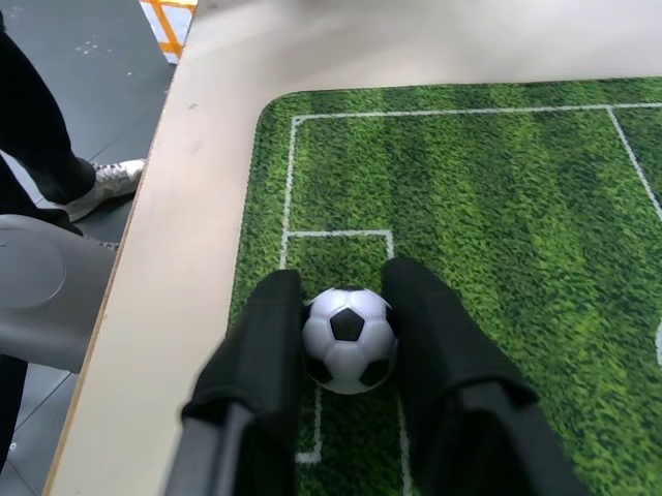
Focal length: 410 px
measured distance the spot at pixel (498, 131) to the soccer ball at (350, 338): 3.7 inches
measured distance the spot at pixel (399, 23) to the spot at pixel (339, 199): 4.4 inches
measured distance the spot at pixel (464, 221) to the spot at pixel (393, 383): 2.0 inches
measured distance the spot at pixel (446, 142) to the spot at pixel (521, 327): 2.5 inches
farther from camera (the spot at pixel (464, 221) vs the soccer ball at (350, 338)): the spot at pixel (464, 221)
